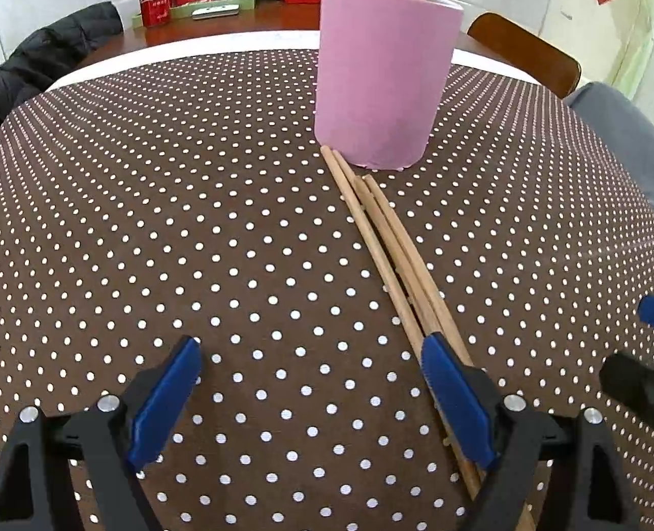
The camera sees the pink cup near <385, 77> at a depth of 13.1 cm.
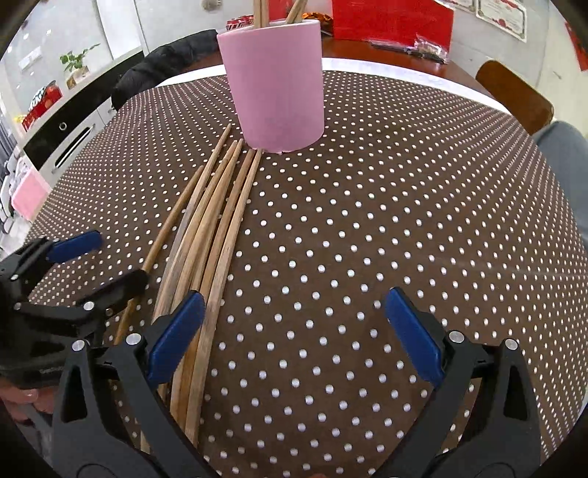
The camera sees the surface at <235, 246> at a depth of 14.0 cm.
